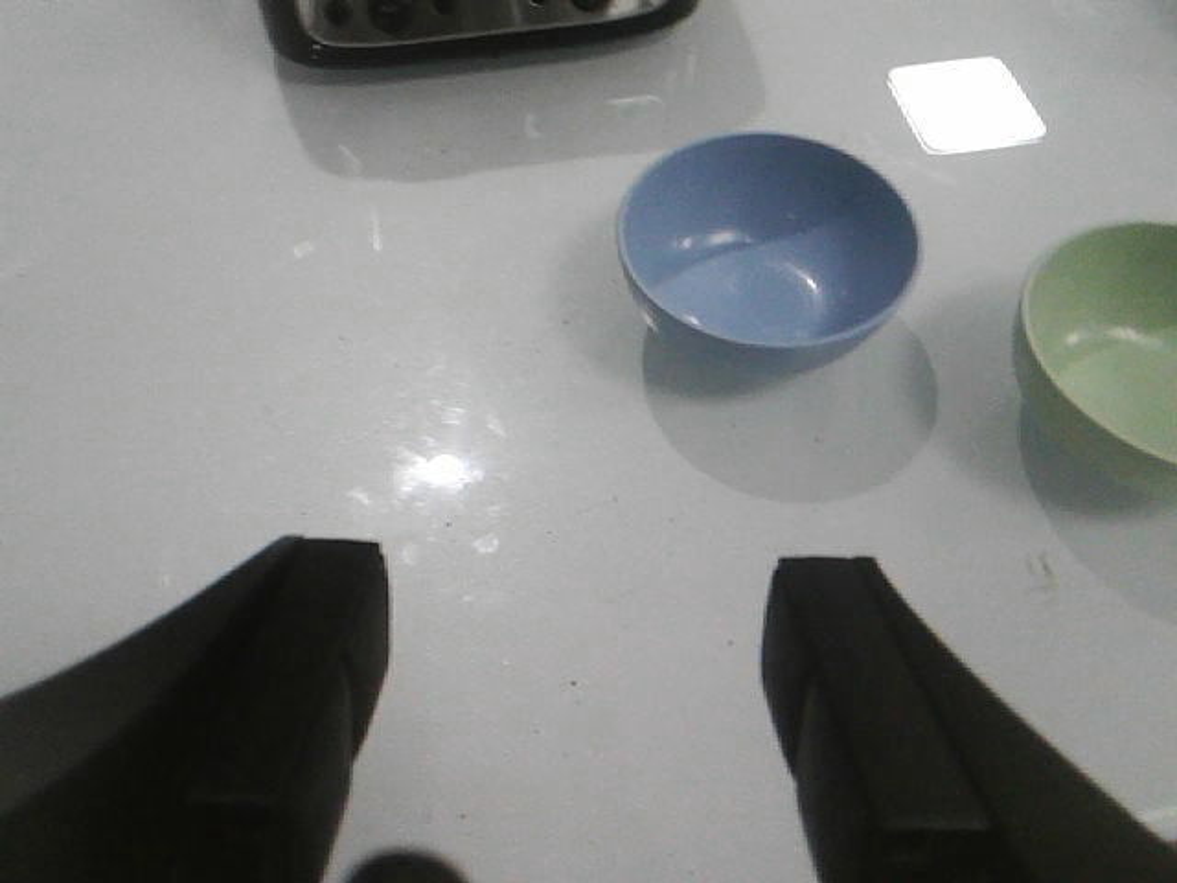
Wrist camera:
If this photo were placed immediately to the left of another photo, would the blue bowl at column 771, row 241 be closer to the join than to this photo's outer edge? -> yes
If this photo were rotated 180 degrees, would the green bowl at column 1108, row 359 end up right of centre? -> no
Starting at the middle of the photo, does the path to the green bowl at column 1108, row 359 head away from or towards the left border? -> away from
